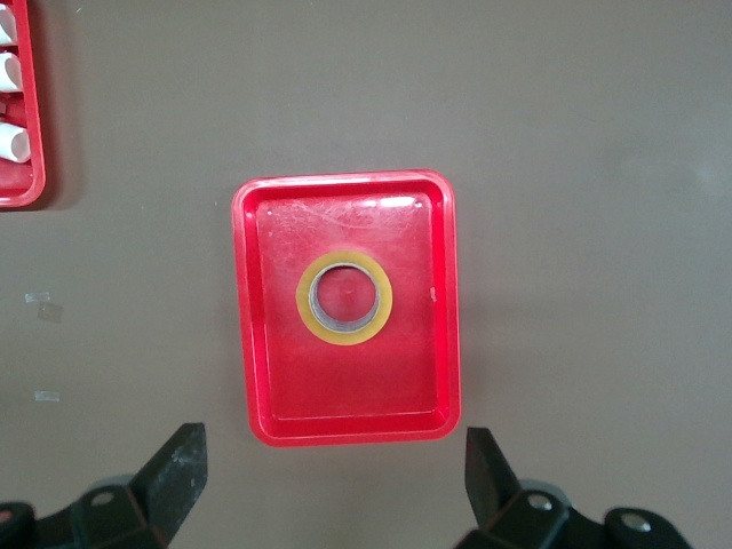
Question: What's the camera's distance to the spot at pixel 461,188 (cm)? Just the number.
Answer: 54.9

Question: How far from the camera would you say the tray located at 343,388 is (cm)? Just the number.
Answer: 57.5

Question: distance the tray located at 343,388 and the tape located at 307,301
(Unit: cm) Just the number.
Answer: 13.4

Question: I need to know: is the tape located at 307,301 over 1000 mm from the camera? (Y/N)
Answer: N

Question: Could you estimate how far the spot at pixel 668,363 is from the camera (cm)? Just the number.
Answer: 57.2

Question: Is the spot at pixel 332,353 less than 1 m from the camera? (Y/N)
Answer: Y

